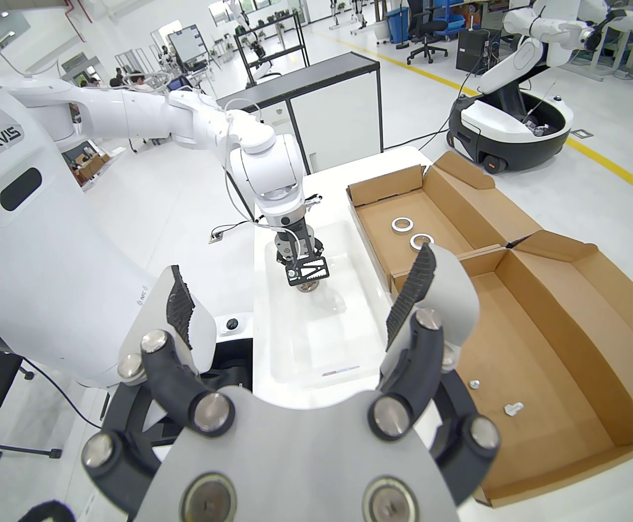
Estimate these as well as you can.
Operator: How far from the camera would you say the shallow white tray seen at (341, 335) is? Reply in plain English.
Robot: By my estimate, the shallow white tray seen at (341, 335) is 45.4 cm from the camera.
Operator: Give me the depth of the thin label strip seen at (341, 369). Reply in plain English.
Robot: The range from the camera to the thin label strip seen at (341, 369) is 41.2 cm.
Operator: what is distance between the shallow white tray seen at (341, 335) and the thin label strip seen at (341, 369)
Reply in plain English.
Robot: Between the shallow white tray seen at (341, 335) and the thin label strip seen at (341, 369), the distance is 6.3 cm.
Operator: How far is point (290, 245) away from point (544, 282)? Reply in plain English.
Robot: The actual distance between point (290, 245) and point (544, 282) is close to 41.6 cm.
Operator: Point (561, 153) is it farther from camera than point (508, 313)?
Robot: yes
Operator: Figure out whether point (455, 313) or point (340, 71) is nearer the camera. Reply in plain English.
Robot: Between point (455, 313) and point (340, 71), the nearer to the camera turns out to be point (455, 313).
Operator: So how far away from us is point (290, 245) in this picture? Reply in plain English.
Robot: Measured from the camera, point (290, 245) is 39.9 cm away.
